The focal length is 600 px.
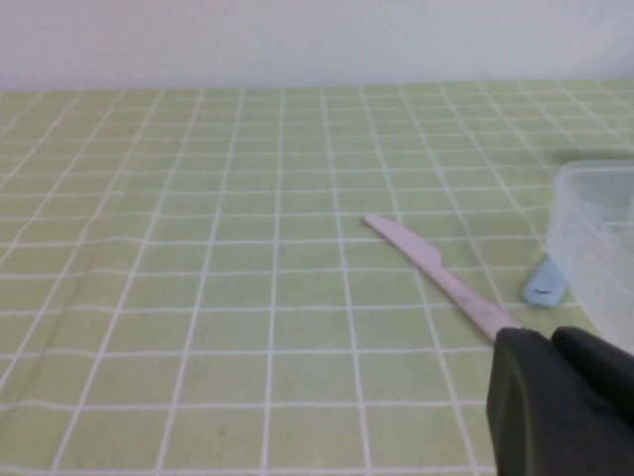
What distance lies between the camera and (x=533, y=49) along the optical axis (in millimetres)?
757

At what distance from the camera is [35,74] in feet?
2.427

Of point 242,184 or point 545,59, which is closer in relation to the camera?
point 242,184

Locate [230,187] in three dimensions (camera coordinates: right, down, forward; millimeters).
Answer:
(-78, -49, 529)

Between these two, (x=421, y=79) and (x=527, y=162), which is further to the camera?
(x=421, y=79)

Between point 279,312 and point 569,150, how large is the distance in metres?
0.364

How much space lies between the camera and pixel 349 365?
339 millimetres

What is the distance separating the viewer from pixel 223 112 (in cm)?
69.5

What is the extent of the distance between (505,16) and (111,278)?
0.570 m

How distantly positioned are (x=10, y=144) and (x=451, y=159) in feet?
1.451

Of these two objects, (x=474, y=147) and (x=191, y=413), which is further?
(x=474, y=147)

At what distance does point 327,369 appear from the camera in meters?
0.336

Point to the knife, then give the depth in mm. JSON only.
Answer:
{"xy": [437, 277], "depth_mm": 405}

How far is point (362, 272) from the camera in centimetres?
41.6

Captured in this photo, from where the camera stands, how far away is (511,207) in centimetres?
49.0

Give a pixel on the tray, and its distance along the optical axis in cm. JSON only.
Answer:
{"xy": [595, 238], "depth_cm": 35.4}

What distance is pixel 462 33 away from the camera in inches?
29.17

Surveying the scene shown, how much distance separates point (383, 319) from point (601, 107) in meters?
0.466

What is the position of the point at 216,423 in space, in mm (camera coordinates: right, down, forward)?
(-52, 91, 305)
